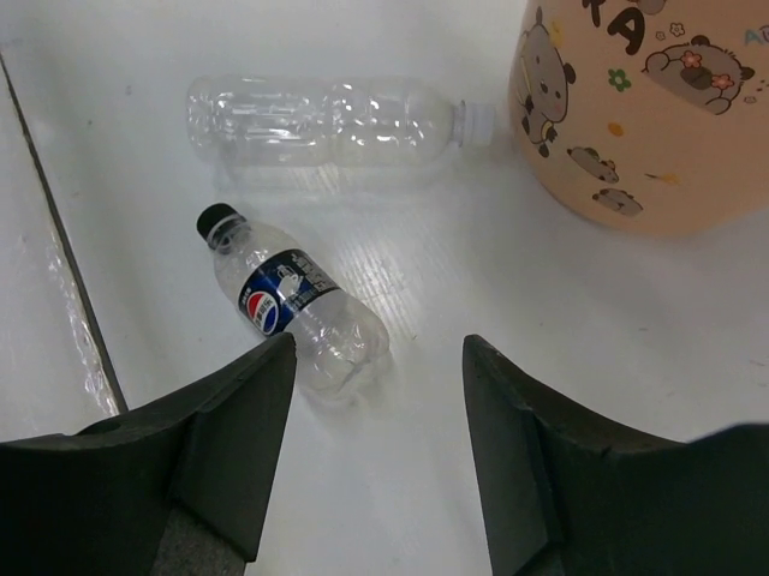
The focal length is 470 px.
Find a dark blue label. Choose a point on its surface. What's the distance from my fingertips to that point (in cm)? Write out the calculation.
Where the fingertips would meet: at (376, 345), depth ≈ 14.9 cm
Dark blue label: at (290, 281), depth ≈ 28.1 cm
Forward = object depth − fingertip depth = 28.1 − 14.9 = 13.2 cm
Right of the fingertips ≈ -5.7 cm
Down from the fingertips ≈ -2.1 cm
Straight-line distance = √(forward² + right² + down²) = √(13.2² + (-5.7)² + (-2.1)²) = 14.5 cm
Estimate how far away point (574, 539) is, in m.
0.063
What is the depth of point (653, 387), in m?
0.320
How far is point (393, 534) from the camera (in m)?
0.297
